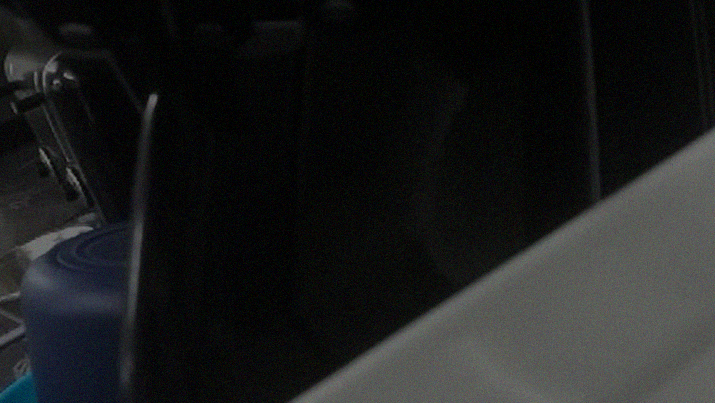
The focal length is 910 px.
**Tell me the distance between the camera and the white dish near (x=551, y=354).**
Roughly 12.2 cm.

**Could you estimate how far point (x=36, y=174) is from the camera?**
Point (x=36, y=174) sits about 133.7 cm away.

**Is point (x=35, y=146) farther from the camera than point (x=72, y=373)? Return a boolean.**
true

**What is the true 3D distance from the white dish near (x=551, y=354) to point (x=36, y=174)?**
They're about 131.5 cm apart.

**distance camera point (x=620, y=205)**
The depth is 11.9 cm.

